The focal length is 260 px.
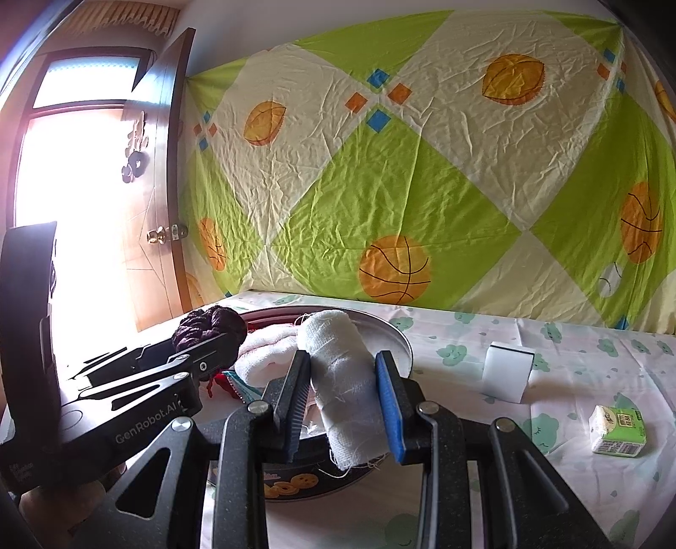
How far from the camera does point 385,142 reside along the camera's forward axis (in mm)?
414

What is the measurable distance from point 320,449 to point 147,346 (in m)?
0.135

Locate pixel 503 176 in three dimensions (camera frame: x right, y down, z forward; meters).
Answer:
(0.271, -0.191, 0.340)

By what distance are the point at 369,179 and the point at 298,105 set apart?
252mm

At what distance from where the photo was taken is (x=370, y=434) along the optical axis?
9.1 cm

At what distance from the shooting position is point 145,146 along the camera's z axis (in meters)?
0.718

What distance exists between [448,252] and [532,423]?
0.321 metres

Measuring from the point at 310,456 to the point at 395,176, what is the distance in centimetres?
43.9

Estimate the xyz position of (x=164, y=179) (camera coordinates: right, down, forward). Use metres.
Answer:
(-0.608, -0.384, 0.683)

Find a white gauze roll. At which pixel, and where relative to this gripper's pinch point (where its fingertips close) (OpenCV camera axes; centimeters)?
[342, 380], offset (0.0, 0.1, -2.4)

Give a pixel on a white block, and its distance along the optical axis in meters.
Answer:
(507, 372), 0.218 meters

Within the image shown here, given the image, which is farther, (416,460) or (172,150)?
(172,150)

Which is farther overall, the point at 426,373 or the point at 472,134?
the point at 472,134

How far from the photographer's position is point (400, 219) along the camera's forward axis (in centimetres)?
44.7

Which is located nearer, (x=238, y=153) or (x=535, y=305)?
(x=535, y=305)

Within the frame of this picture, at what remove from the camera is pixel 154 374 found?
0.097m

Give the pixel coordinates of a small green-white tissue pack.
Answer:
(619, 431)

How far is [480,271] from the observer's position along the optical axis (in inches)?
16.63

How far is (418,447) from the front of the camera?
0.062m

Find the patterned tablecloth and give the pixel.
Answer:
[571,359]

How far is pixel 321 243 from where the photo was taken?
54.2 cm
